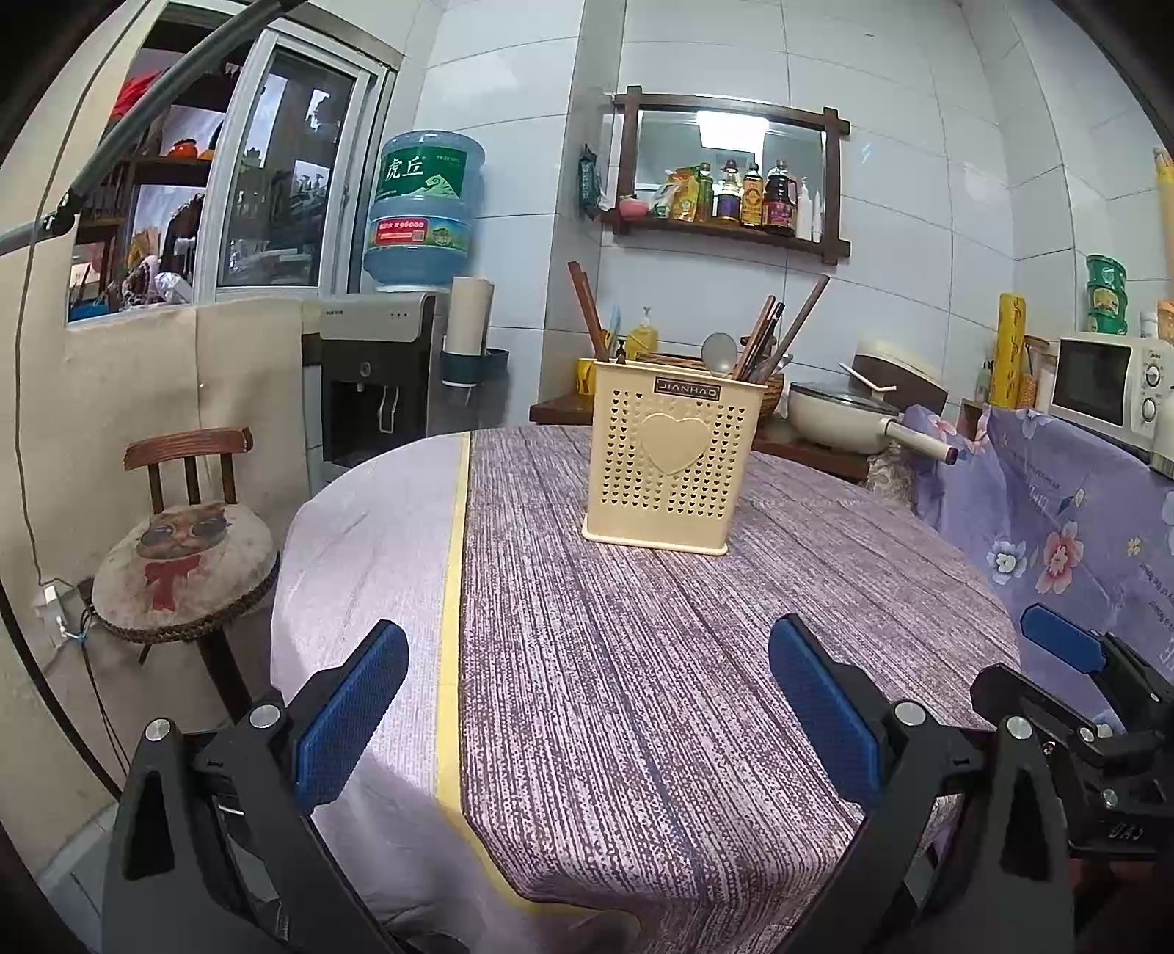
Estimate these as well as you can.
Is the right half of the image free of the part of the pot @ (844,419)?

no

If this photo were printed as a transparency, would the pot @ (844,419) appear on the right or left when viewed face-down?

left

